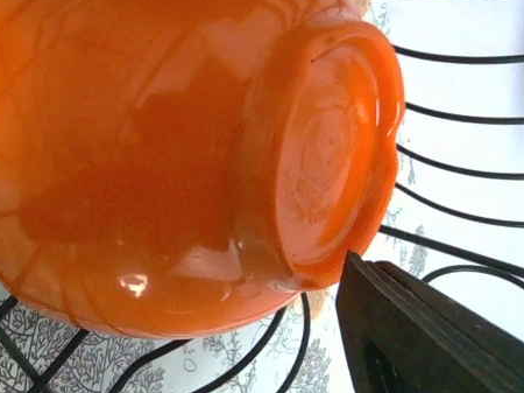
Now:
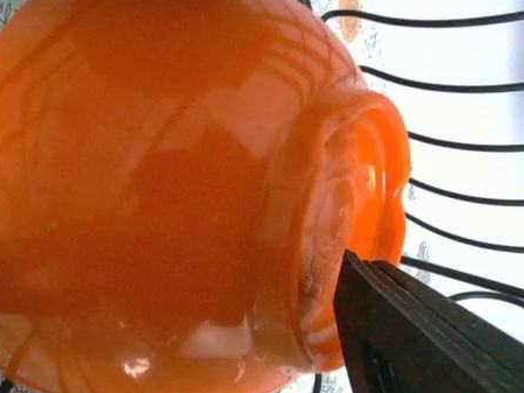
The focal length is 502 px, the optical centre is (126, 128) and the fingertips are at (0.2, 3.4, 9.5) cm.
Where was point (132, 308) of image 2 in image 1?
[130, 231]
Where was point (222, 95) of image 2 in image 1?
[224, 25]
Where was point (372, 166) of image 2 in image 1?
[362, 97]
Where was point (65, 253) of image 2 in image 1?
[69, 176]
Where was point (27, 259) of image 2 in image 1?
[35, 182]
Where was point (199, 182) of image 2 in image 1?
[193, 110]
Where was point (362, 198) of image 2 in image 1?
[352, 130]
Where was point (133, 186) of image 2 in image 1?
[133, 112]
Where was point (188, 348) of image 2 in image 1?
[181, 268]
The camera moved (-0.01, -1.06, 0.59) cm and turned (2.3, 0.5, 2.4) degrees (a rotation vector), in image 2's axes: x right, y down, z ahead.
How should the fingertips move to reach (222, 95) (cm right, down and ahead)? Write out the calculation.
In image 1: (224, 25)
Lens distortion: small
Without the rotation = (224, 25) rotated by (-2.3, -0.5, -2.4) degrees = (215, 42)
Parallax in y = 42 - 95 = -53 px
Pixels from centre = 42 - 128 = -86 px
Depth = (focal length * move down - pixels from centre * move ahead) / parallax = (502 * (-1.06) - (-86) * 0.59) / (-53) = (-532.12 - (-50.74)) / (-53) = -481.38 / (-53) = 9.1 cm
Right of the camera = (x - centre x) * depth / focal length = (222 - 126) * 9.1 / 502 = 1.7 cm
Down from the camera = (y - centre y) * depth / focal length = (95 - 128) * 9.1 / 502 = -0.6 cm
From the fingertips = (right, down, depth) - fingertips = (1.7, -0.6, 9.1) - (0.2, 3.4, 9.5) = (1.5, -4.0, -0.4) cm
Between the fingers? no
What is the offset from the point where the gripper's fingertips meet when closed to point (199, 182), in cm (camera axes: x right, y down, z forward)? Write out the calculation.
In image 1: (193, 110)
Lens distortion: small
Without the rotation = (193, 110) rotated by (-2.3, -0.5, -2.4) degrees = (188, 127)
Parallax in y = 127 - 182 = -55 px
Pixels from centre = 127 - 128 = -1 px
Depth = (focal length * move down - pixels from centre * move ahead) / parallax = (502 * (-1.06) - (-1) * 0.59) / (-55) = (-532.12 - (-0.59)) / (-55) = -531.53 / (-55) = 9.7 cm
Right of the camera = (x - centre x) * depth / focal length = (199 - 126) * 9.7 / 502 = 1.4 cm
Down from the camera = (y - centre y) * depth / focal length = (182 - 128) * 9.7 / 502 = 1.0 cm
From the fingertips = (right, down, depth) - fingertips = (1.4, 1.0, 9.7) - (0.2, 3.4, 9.5) = (1.2, -2.4, 0.2) cm
Between the fingers? no
